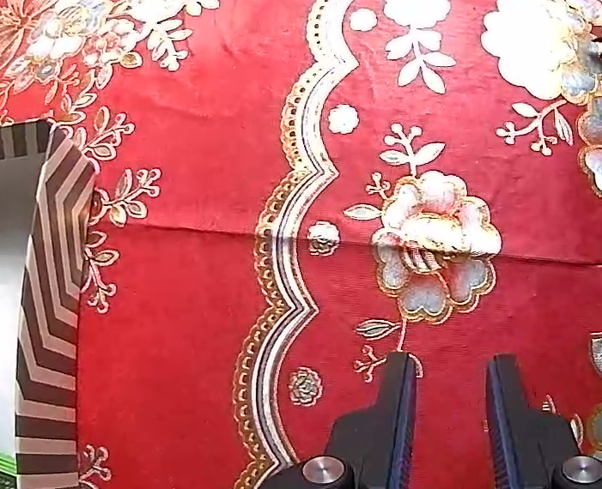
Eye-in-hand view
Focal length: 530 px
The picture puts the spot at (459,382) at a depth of 15.8 cm.
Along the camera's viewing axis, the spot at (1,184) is 19.8 cm out.
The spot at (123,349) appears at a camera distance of 17.9 cm.
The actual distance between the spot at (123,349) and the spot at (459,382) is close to 11.6 cm.
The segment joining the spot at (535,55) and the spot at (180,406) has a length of 19.2 cm.
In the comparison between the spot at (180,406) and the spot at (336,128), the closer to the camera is the spot at (180,406).
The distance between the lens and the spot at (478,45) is 20.0 cm.
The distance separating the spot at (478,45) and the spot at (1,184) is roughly 20.8 cm.
